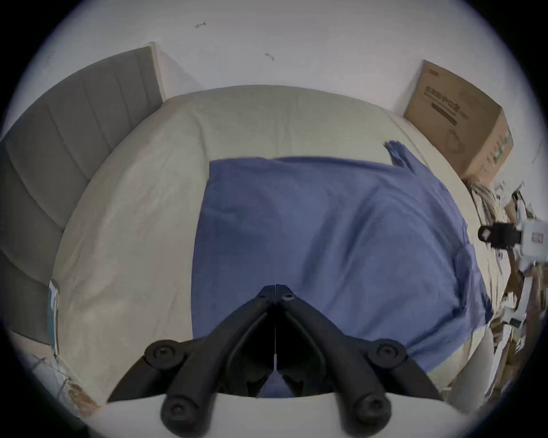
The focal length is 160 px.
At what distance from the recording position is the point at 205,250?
0.613 feet

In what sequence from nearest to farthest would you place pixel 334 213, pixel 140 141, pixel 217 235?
pixel 217 235 < pixel 334 213 < pixel 140 141

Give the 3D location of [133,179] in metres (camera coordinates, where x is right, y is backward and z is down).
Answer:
(-0.301, -0.253, -0.087)

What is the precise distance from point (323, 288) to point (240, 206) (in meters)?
0.151

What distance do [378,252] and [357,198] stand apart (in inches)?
3.75

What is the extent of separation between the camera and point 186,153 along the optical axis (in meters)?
0.293

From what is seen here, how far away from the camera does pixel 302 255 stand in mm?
191

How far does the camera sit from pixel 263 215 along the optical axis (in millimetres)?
217

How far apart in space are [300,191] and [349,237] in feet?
0.327

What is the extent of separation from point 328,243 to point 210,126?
394 mm

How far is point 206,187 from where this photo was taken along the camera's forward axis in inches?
9.53

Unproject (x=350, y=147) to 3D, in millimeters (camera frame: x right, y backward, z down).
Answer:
(183, -337, -173)

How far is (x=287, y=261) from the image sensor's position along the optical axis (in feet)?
0.606

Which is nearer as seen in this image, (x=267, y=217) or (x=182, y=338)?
(x=182, y=338)

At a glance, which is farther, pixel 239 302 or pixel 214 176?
pixel 214 176

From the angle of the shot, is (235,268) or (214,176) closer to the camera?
(235,268)

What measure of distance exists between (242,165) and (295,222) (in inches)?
5.53

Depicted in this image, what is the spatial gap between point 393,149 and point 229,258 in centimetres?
51.2

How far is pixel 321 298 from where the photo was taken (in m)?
0.163

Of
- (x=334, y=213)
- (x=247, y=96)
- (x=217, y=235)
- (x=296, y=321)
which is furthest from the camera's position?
(x=247, y=96)

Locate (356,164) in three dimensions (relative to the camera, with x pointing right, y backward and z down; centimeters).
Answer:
(16.7, -29.0, -11.1)

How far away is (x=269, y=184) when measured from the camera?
0.247m

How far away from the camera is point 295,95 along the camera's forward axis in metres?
0.546
